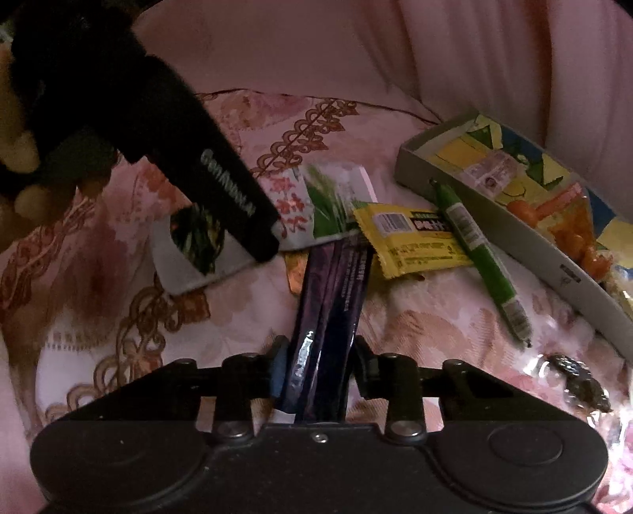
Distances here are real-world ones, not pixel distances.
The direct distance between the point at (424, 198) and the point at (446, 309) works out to 11.4 cm.
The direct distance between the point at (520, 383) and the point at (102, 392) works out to 26.1 cm.
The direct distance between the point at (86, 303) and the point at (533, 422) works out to 22.8 cm.
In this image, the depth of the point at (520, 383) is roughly 15.8 cm.
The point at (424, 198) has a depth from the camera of 25.1 cm.
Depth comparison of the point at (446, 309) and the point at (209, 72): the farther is the point at (209, 72).
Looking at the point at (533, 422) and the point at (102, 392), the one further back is the point at (102, 392).
